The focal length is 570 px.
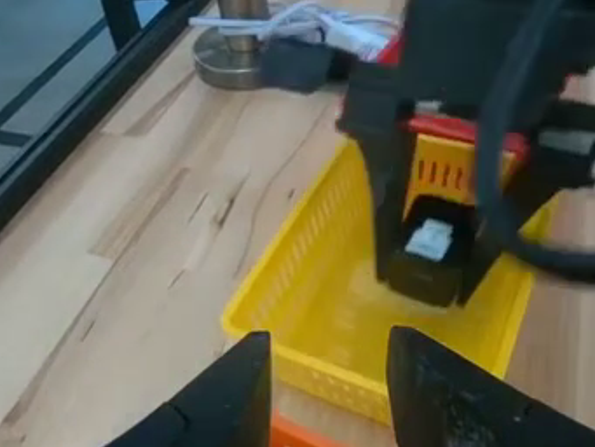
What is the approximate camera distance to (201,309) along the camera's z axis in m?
0.314

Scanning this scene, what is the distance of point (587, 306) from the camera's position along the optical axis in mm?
290

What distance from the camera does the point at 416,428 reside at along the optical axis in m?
0.088

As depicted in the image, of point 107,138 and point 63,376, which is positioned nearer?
point 63,376

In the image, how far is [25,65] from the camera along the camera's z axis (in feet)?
7.970

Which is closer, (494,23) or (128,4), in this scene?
(494,23)

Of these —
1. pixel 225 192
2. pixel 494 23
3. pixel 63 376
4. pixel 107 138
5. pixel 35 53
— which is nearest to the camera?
pixel 494 23

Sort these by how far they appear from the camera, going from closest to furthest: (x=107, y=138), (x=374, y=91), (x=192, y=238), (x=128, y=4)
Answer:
(x=374, y=91) < (x=192, y=238) < (x=107, y=138) < (x=128, y=4)

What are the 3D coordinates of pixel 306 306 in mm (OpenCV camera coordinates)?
(4, 43, 294)

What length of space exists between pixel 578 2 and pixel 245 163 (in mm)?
263

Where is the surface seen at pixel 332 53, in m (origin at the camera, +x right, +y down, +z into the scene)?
(0.014, -0.070, 0.238)

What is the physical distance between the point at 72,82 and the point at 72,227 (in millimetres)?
2133

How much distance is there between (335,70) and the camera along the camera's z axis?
0.800ft

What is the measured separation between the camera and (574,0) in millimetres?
167

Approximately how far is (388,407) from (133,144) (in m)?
0.288

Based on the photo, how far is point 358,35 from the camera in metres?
0.438

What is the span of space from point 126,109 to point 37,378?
247 mm

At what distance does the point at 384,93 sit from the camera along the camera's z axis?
233 mm

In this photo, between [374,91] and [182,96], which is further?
[182,96]

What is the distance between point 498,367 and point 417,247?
0.060m

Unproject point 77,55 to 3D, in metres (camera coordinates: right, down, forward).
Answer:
(-0.951, -0.726, 2.454)

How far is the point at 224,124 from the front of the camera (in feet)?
1.434

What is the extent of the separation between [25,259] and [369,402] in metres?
0.241
